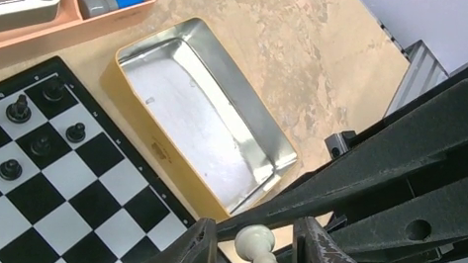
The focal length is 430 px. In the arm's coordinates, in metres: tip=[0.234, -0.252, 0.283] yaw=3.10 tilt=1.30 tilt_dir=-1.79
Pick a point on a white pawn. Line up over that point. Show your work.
White pawn: pixel (253, 239)
Going straight down, the gripper lands at: (233, 237)
Gap right in the image ≈ 0.007 m
Gap up in the image ≈ -0.001 m
Image right, in the arm's axes = (cos(yaw), sin(yaw)) = (cos(3.10), sin(3.10)) = (-0.999, 0.042)
Image up, in the arm's axes = (-sin(yaw), cos(yaw)) = (-0.042, -0.999)
Move = gap right × image right + gap up × image up = 0.007 × (-0.999, 0.042) + (-0.001) × (-0.042, -0.999) = (-0.007, 0.001) m
New position = tip + move = (0.234, -0.252) + (-0.007, 0.001) = (0.227, -0.251) m
Length of the move = √((-0.007)² + 0.001²) = 0.007 m
Lined up before moving (within 0.02 m)? 0.007 < 0.02, so yes
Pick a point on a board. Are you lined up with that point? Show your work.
Board: pixel (58, 227)
Going straight down, the gripper lands at: (233, 237)
Gap right in the image ≈ -0.037 m
Gap up in the image ≈ 0.047 m
Image right, in the arm's axes = (cos(yaw), sin(yaw)) = (cos(3.10), sin(3.10)) = (-0.999, 0.042)
Image up, in the arm's axes = (-sin(yaw), cos(yaw)) = (-0.042, -0.999)
Move = gap right × image right + gap up × image up = -0.037 × (-0.999, 0.042) + 0.047 × (-0.042, -0.999) = (0.035, -0.049) m
New position = tip + move = (0.234, -0.252) + (0.035, -0.049) = (0.269, -0.301) m
Length of the move = √(0.035² + (-0.049)²) = 0.060 m
Lined up (within 0.02 m)? 0.060 ≥ 0.02, so no
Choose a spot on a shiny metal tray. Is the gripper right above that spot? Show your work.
Shiny metal tray: pixel (190, 84)
Going straight down, the gripper lands at: (233, 237)
Gap right in the image ≈ 0.061 m (measured parallel to the ground, though from here the point appears left of the landing spot)
Gap up in the image ≈ 0.222 m
Image right, in the arm's axes = (cos(yaw), sin(yaw)) = (cos(3.10), sin(3.10)) = (-0.999, 0.042)
Image up, in the arm's axes = (-sin(yaw), cos(yaw)) = (-0.042, -0.999)
Move = gap right × image right + gap up × image up = 0.061 × (-0.999, 0.042) + 0.222 × (-0.042, -0.999) = (-0.070, -0.219) m
New position = tip + move = (0.234, -0.252) + (-0.070, -0.219) = (0.164, -0.471) m
Length of the move = √((-0.070)² + (-0.219)²) = 0.230 m
Lined up (within 0.02 m)? 0.230 ≥ 0.02, so no
